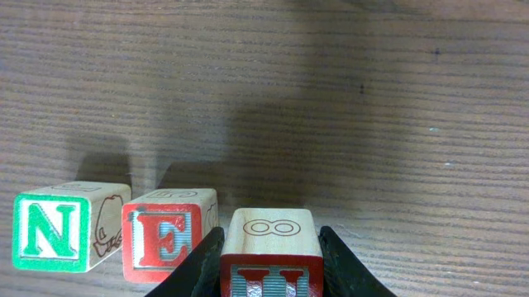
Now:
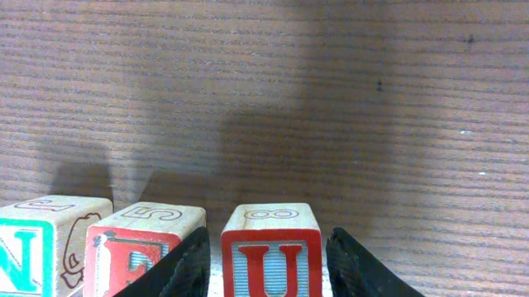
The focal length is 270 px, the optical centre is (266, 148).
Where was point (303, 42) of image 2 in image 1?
[298, 51]
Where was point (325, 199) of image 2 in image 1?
[315, 185]
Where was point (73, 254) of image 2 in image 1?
[102, 228]
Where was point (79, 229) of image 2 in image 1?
[107, 207]
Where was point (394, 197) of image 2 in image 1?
[374, 184]
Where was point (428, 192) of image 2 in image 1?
[403, 180]
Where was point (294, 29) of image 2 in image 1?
[290, 40]
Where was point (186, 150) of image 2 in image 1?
[196, 142]
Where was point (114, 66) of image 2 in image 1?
[135, 69]
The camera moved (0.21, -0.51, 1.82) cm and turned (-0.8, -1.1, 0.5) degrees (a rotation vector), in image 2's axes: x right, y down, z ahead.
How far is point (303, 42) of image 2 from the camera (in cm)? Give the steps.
In image 1: (298, 51)
Lens distortion: small
Corrected for the turn = (298, 51) rotated by (0.8, 1.1, -0.5) degrees = (303, 46)
Shift in y = 46 - 42 = 4 px, too small to triangulate
Depth by eye ≈ 10.5 cm
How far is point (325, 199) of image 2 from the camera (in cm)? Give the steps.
In image 1: (315, 185)
Lens distortion: small
Corrected for the turn = (315, 185) rotated by (0.8, 1.1, -0.5) degrees = (321, 181)
Shift in y = 181 - 199 = -18 px
Pixels from centre = 181 - 148 = 33 px
Depth = (focal length · move down - pixels from centre · move ahead) / shift = (270 · (-0.51) - 33 · 1.82) / (-18) = (-137.7 - 60.06) / (-18) = -197.76 / (-18) = 11.0 cm
